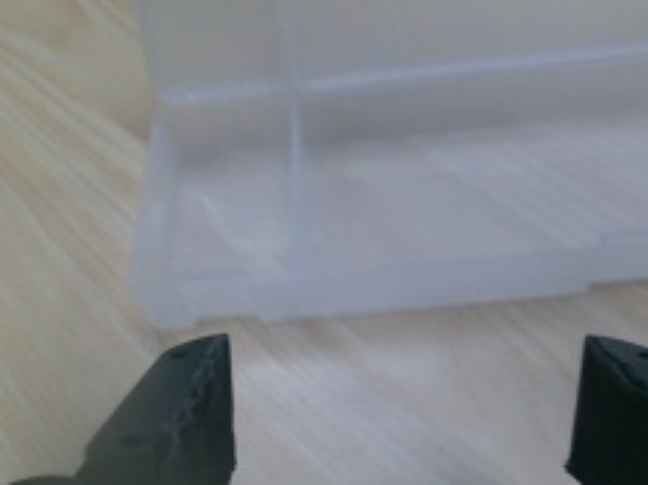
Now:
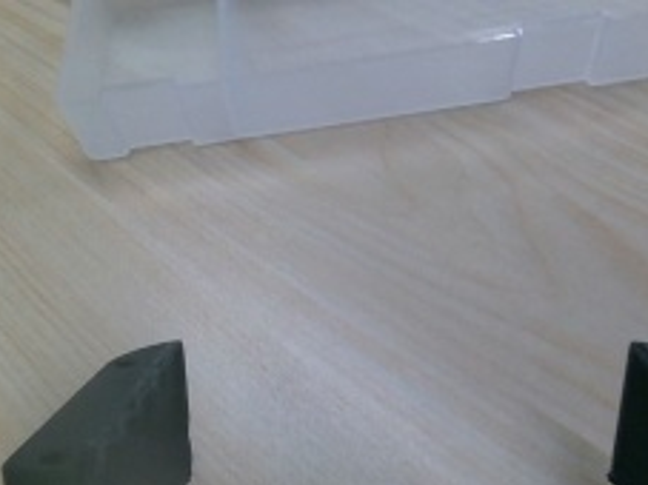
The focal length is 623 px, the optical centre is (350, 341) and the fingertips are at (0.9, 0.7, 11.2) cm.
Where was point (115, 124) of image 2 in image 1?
[183, 300]
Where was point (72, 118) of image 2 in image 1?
[141, 294]
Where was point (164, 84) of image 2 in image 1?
[233, 271]
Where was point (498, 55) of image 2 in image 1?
[576, 259]
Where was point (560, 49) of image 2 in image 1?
[643, 255]
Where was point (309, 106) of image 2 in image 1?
[380, 295]
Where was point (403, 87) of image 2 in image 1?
[477, 282]
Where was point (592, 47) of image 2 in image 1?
out of view
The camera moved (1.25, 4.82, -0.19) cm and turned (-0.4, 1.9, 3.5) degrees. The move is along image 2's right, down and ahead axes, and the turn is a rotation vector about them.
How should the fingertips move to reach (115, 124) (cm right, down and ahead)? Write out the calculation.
In image 1: (183, 300)
Lens distortion: small
Without the rotation = (183, 300) rotated by (0.4, -1.9, -3.5) degrees = (158, 306)
Disparity in y = 306 - 124 = 182 px
Pixels from centre = 306 - 341 = -35 px
Depth = (focal length * move down - pixels from centre * move ahead) / disparity = (623 * 4.82 - (-35) * (-0.19)) / 182 = (3002.86 - 6.65) / 182 = 2996.21 / 182 = 16.5 cm
Right of the camera = (x - centre x) * depth / focal length = (115 - 350) * 16.5 / 623 = -6.2 cm
Down from the camera = (y - centre y) * depth / focal length = (124 - 341) * 16.5 / 623 = -5.7 cm
Offset = (right, down, depth) - fingertips = (-6.2, -5.7, 16.5) - (0.9, 0.7, 11.2) = (-7.1, -6.4, 5.3) cm
Between the fingers? no
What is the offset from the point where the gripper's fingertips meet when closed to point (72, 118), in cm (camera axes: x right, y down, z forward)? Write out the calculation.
In image 1: (141, 294)
Lens distortion: small
Without the rotation = (141, 294) rotated by (0.4, -1.9, -3.5) degrees = (115, 303)
Disparity in y = 303 - 118 = 185 px
Pixels from centre = 303 - 341 = -38 px
Depth = (focal length * move down - pixels from centre * move ahead) / disparity = (623 * 4.82 - (-38) * (-0.19)) / 185 = (3002.86 - 7.22) / 185 = 2995.64 / 185 = 16.2 cm
Right of the camera = (x - centre x) * depth / focal length = (72 - 350) * 16.2 / 623 = -7.2 cm
Down from the camera = (y - centre y) * depth / focal length = (118 - 341) * 16.2 / 623 = -5.8 cm
Offset = (right, down, depth) - fingertips = (-7.2, -5.8, 16.2) - (0.9, 0.7, 11.2) = (-8.1, -6.5, 5.0) cm
Between the fingers? no
